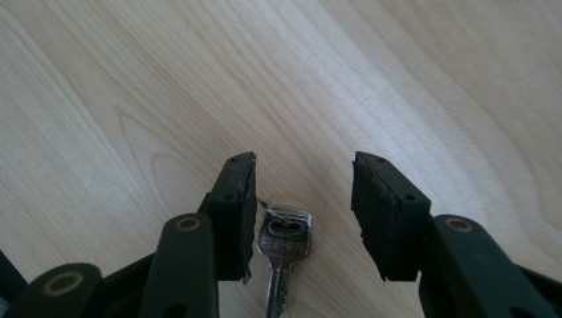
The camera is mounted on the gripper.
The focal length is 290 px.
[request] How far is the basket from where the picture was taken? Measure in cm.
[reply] not visible
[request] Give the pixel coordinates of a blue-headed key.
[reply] no blue-headed key visible
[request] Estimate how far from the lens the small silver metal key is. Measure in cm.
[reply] 13.1
